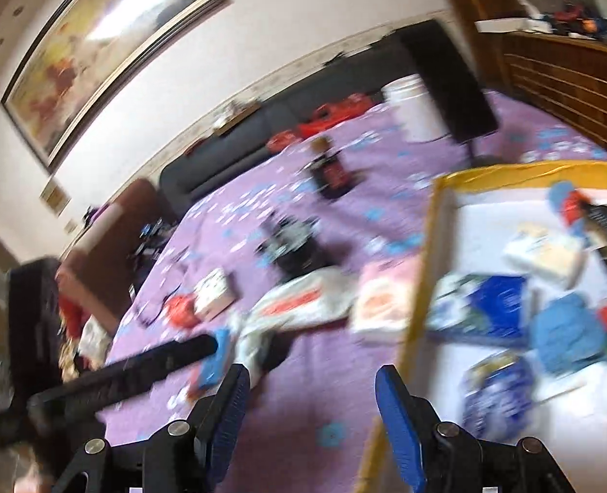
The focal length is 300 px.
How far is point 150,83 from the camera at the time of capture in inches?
60.26

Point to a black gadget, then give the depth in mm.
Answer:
(295, 242), 314 mm

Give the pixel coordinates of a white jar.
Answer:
(411, 107)

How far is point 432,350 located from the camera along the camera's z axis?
19.5cm

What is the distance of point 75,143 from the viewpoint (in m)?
1.686

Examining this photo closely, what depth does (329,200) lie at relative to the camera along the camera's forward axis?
445 mm

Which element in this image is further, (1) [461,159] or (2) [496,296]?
(1) [461,159]

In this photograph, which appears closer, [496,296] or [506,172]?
[496,296]

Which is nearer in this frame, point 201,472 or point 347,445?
point 201,472

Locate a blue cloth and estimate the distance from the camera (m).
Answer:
(563,331), 0.116 m

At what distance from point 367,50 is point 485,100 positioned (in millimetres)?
1465

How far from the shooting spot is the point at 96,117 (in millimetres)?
1599

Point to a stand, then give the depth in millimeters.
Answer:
(452, 89), 281 millimeters

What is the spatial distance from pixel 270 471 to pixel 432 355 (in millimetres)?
155

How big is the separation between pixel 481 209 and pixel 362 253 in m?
0.142

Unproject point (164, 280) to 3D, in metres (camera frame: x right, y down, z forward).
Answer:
(-0.288, 0.062, 0.570)

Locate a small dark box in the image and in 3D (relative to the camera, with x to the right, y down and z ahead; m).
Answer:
[329, 165], at (0.037, -0.118, 0.422)

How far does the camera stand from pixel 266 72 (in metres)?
1.562

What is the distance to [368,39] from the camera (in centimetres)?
142.1

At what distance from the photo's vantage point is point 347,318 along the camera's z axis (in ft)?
0.877

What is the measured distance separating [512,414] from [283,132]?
145.5cm

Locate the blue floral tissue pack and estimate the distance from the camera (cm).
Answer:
[480, 312], 17.1 cm

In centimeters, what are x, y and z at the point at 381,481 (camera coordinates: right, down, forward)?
(4.4, 12.8, 12.3)
